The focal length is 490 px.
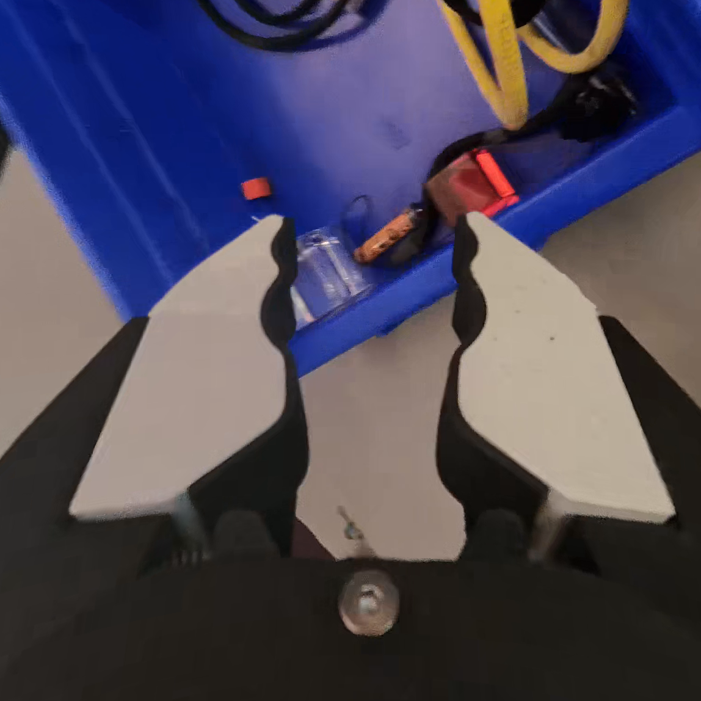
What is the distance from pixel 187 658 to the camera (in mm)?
52

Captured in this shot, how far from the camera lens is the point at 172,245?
0.755 ft

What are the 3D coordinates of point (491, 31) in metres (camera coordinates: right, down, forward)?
(0.030, -0.068, 0.093)

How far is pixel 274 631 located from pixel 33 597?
0.03 m

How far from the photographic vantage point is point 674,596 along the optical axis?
57 millimetres

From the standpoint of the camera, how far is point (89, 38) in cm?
23.4

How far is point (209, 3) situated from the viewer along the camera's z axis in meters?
0.23

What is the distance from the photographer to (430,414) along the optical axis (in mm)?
276

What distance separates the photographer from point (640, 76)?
14.5cm

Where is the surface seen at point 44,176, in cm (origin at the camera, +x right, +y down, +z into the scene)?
(-12.7, -7.4, 20.1)

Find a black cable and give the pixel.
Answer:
[274,41]

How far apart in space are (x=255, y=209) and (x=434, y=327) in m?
0.12

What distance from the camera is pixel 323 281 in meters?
0.24
